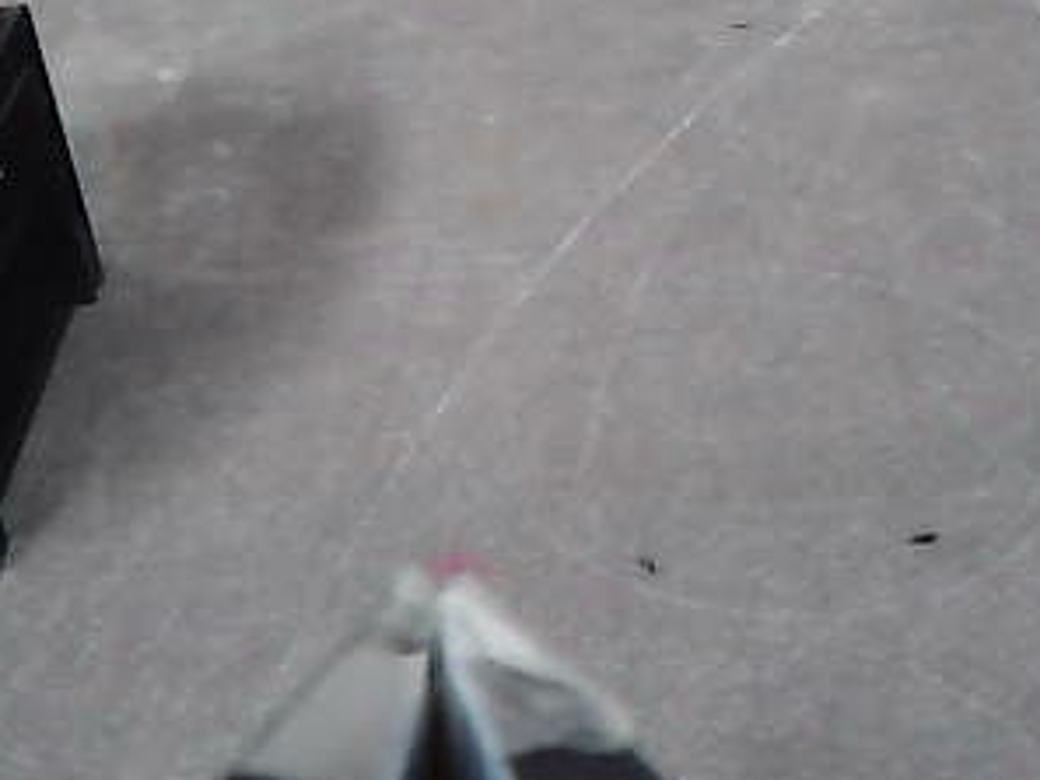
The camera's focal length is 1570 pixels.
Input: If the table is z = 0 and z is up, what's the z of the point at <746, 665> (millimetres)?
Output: 0mm
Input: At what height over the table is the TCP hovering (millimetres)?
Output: 117mm
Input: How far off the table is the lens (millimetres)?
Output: 213mm
